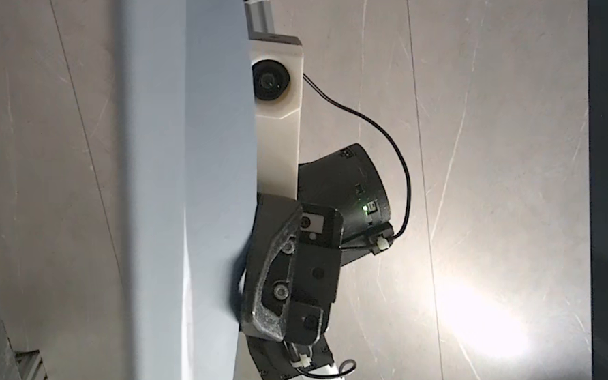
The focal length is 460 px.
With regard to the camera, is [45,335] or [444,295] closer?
[45,335]

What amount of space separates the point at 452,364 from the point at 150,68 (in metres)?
0.925

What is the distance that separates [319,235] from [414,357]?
2.219 ft

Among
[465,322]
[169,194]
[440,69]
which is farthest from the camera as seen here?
[465,322]

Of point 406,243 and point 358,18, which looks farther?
point 406,243

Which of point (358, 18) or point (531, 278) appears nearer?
point (358, 18)

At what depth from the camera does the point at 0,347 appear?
58.9 centimetres

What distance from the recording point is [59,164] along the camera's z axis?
653 mm

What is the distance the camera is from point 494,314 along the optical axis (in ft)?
2.901

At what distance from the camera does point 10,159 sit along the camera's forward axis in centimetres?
63.1

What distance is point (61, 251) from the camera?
688mm

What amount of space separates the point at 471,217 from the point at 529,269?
0.441ft

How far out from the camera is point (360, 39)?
2.342 ft

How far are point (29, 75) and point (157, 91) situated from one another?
2.272 feet

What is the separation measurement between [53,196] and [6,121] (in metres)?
0.133

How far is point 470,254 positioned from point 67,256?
2.165 feet

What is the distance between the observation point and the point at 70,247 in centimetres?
69.1

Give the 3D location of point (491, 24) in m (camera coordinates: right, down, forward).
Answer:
(0.252, -0.224, 0.753)

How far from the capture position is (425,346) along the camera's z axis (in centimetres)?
87.5

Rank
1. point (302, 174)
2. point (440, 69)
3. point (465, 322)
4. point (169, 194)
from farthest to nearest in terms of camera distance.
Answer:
point (465, 322) > point (440, 69) > point (302, 174) > point (169, 194)

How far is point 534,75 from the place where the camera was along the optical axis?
78.9 cm

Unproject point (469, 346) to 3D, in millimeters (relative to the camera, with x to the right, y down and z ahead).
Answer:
(262, 247, 893)

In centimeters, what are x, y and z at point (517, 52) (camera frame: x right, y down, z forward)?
(29.2, -18.8, 77.4)
